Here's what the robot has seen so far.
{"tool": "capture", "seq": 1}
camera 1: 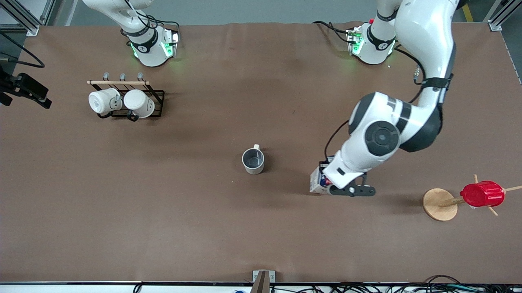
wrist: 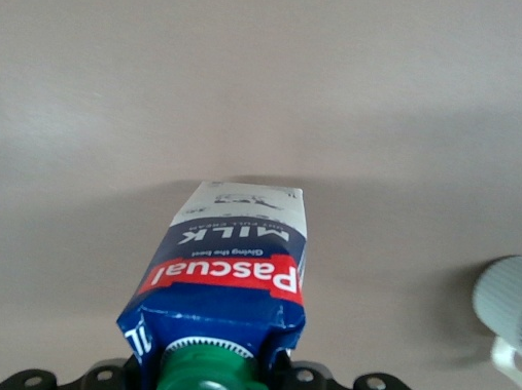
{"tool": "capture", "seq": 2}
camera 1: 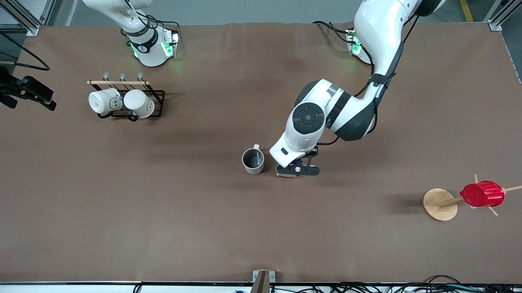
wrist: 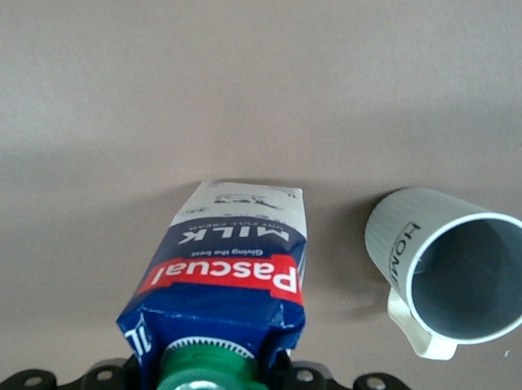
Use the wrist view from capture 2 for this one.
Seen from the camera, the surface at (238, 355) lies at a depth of 117 mm.
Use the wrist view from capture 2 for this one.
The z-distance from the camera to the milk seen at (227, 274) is 134 mm.
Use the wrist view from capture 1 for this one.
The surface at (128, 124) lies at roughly 331 mm from the camera.
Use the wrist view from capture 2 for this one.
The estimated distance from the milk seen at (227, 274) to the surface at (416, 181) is 229 mm.
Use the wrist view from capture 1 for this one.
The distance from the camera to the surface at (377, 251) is 363 mm.
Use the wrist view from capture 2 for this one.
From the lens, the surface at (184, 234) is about 171 mm away.
